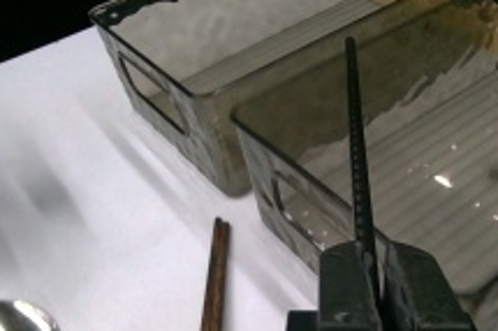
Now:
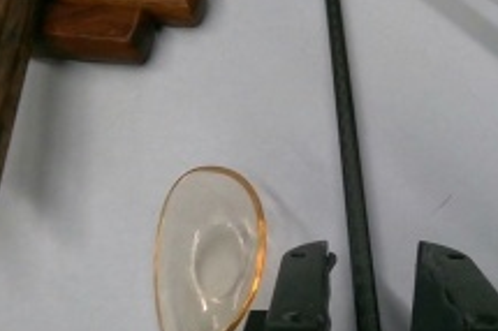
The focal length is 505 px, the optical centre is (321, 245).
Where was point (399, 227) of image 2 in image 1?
out of view
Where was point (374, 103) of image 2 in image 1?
out of view
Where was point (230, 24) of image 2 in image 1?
out of view
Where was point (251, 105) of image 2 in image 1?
out of view
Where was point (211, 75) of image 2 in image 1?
out of view
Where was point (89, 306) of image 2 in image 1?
out of view
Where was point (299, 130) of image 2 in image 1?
out of view
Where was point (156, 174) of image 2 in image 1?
out of view
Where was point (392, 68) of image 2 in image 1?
out of view
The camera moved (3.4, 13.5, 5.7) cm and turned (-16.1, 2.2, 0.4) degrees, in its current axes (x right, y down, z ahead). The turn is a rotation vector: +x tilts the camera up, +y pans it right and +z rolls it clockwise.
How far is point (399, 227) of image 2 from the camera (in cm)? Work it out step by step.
Same point in image 1: out of view, so can't triangulate
Depth ≈ 12.5 cm
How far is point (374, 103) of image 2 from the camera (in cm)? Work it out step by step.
Same point in image 1: out of view, so can't triangulate
Depth ≈ 14.0 cm
